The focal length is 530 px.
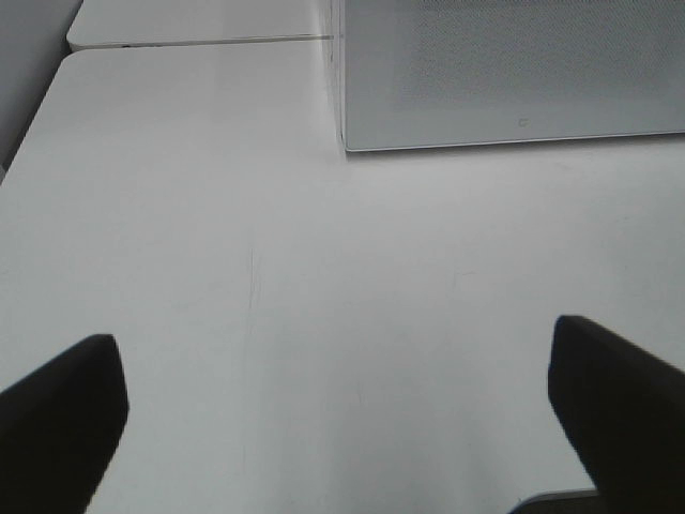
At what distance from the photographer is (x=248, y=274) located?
0.455 metres

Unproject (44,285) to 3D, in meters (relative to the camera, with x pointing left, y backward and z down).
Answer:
(0.253, -0.456, 0.044)

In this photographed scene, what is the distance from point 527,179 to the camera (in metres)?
0.515

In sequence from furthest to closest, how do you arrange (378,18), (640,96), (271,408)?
1. (640,96)
2. (378,18)
3. (271,408)

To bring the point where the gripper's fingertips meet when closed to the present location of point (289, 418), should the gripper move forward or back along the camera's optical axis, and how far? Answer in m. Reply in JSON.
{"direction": "forward", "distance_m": 0.253}

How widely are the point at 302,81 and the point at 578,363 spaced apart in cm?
57.2

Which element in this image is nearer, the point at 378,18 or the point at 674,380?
the point at 674,380

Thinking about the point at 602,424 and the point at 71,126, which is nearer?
the point at 602,424

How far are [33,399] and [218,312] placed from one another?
0.348m

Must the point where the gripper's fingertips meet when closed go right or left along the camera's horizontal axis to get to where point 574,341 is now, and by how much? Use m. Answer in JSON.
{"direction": "right", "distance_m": 0.049}

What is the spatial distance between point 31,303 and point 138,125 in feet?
0.765

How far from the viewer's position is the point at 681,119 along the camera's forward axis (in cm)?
52.5

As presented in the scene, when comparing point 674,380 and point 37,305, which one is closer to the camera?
point 674,380

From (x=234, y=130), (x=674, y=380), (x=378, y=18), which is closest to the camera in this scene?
(x=674, y=380)

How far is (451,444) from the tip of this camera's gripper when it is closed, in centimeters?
27.2

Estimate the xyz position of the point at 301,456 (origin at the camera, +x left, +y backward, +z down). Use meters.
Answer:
(0.026, -0.357, 0.150)

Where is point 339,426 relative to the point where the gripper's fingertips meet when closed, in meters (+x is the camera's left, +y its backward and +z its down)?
(0.000, -0.248, 0.102)

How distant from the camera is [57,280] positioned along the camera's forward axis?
46.0cm

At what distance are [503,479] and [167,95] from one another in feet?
1.726

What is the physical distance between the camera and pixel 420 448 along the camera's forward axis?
0.357m

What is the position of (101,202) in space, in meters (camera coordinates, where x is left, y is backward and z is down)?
(0.233, -0.517, -0.030)

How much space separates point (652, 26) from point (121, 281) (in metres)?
0.497

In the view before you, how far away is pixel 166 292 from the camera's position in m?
0.446

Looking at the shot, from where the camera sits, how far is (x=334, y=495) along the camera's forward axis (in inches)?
13.41

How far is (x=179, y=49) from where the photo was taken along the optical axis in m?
0.689

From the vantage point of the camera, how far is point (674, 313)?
41.6 cm

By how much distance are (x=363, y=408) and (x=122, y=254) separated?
0.840 ft
